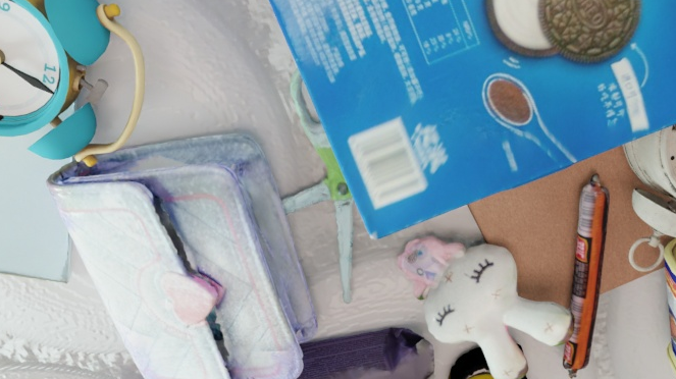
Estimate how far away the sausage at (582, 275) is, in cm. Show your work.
Opposite edges: (595, 175), (574, 376)
Actual size ~ 13.7 cm
Size in the image = sqrt((595 - 574)**2 + (376 - 175)**2) = 202 px
Focal length ~ 940 px
Distance from the camera = focal length * actual size / size in the image = 940 * 13.7 / 202 = 63.8 cm
